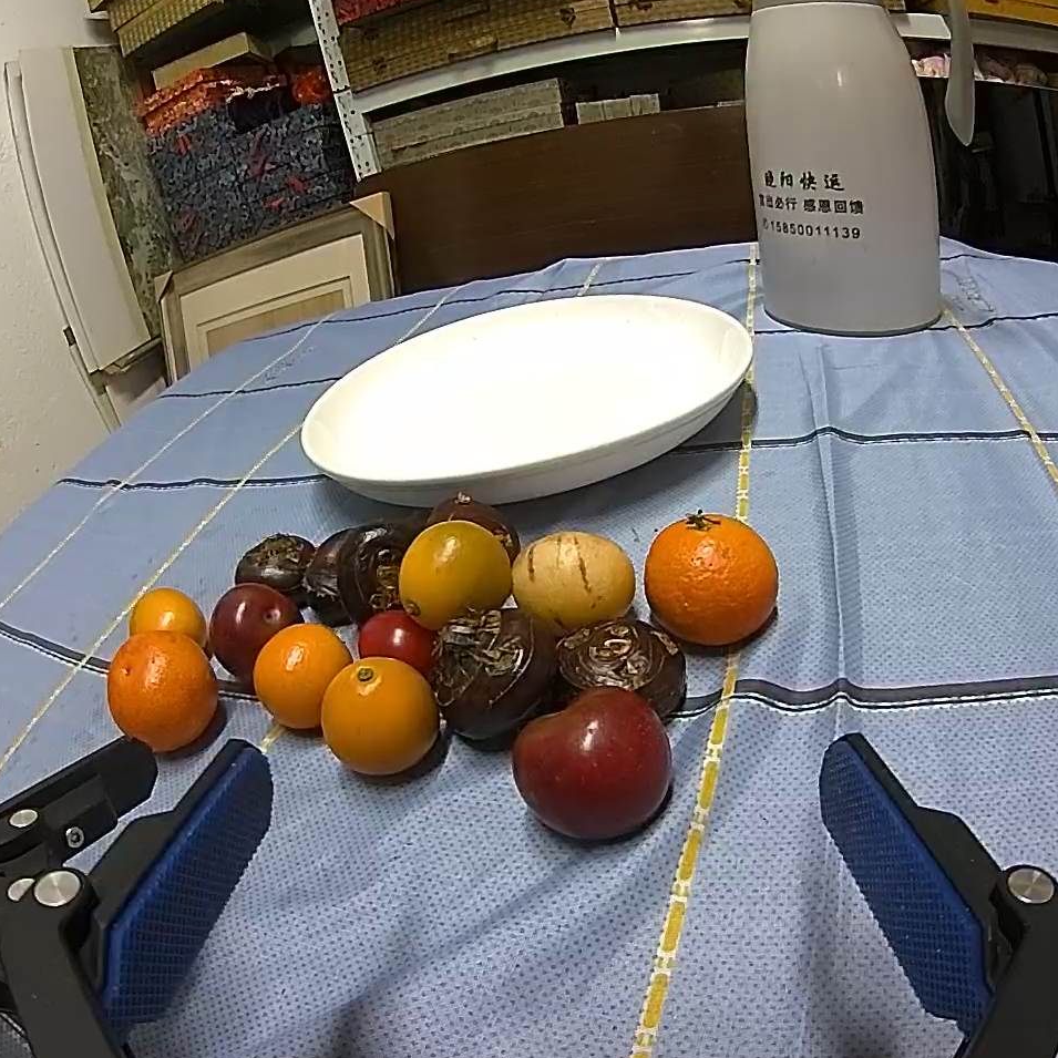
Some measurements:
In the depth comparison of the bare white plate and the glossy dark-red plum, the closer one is the glossy dark-red plum.
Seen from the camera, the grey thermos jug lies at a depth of 34.1 centimeters.
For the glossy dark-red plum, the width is 3.9 centimeters.
